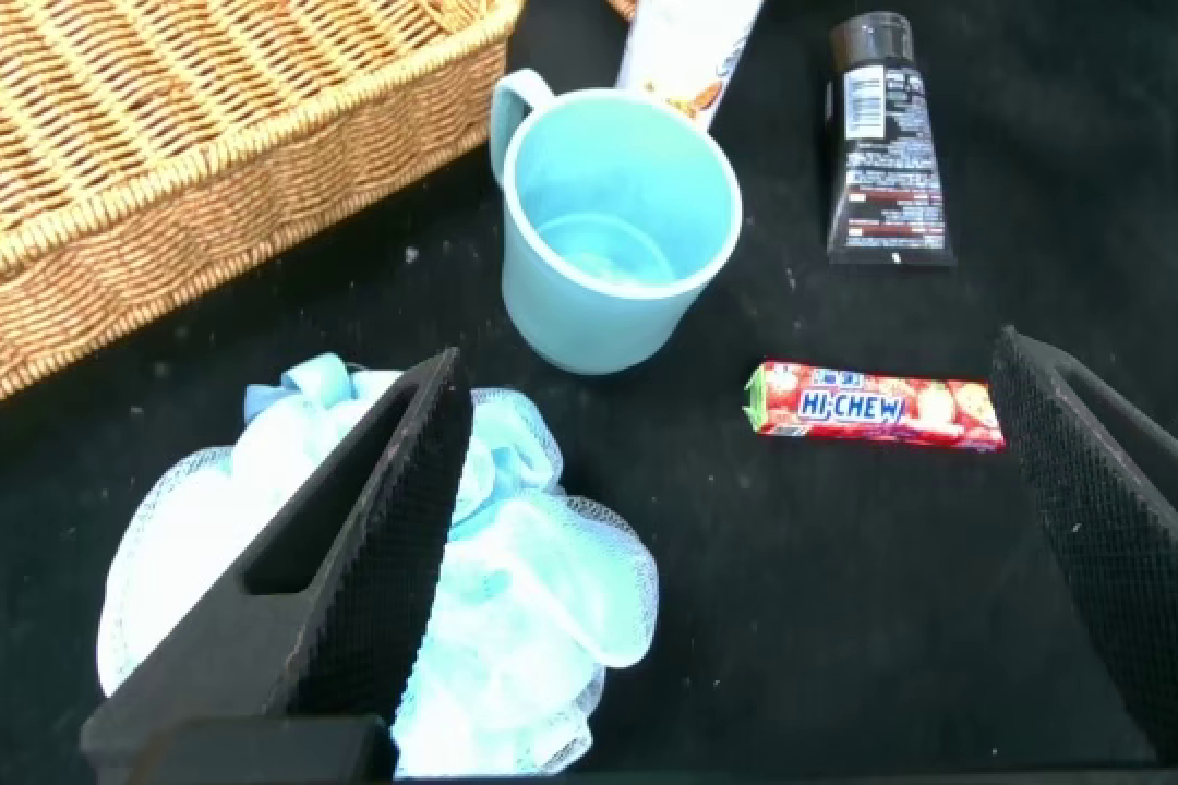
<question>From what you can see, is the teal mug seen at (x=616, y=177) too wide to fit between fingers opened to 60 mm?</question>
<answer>Yes</answer>
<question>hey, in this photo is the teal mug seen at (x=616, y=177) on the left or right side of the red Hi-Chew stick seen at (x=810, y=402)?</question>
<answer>left</answer>
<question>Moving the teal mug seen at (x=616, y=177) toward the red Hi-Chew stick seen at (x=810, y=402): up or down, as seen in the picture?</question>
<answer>down</answer>
